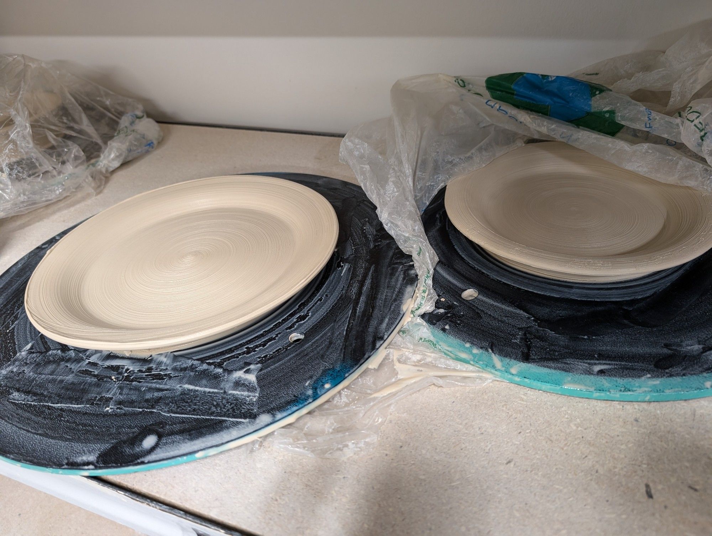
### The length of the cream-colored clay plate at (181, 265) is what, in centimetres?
21.5 centimetres.

